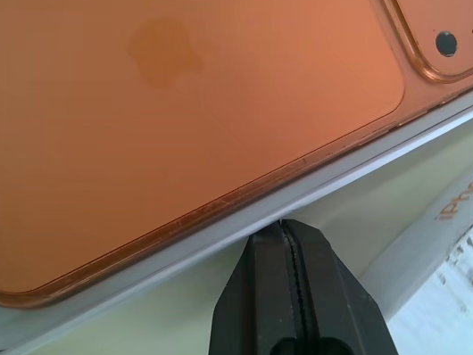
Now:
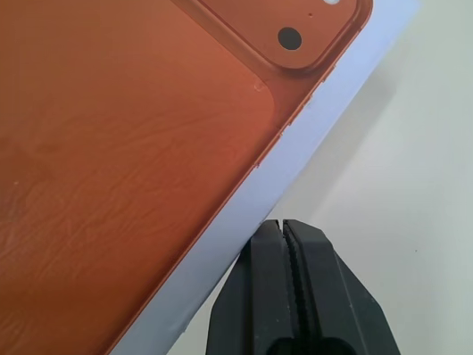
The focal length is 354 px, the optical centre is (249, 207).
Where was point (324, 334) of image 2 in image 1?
on the gripper
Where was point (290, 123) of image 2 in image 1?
moved
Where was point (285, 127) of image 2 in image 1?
moved
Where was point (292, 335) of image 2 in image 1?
on the gripper
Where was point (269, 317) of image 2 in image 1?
on the gripper
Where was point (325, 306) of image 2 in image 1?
on the gripper
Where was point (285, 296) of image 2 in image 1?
on the gripper
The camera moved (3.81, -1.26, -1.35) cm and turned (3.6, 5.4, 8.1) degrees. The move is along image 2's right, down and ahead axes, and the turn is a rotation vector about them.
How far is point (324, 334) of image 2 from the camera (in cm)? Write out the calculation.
Same point in image 1: it moves with the camera, so can't triangulate
Depth by eye: about 5.8 cm
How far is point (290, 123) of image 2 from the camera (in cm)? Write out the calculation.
Same point in image 1: it moved, so can't triangulate
Depth by eye: about 8.9 cm
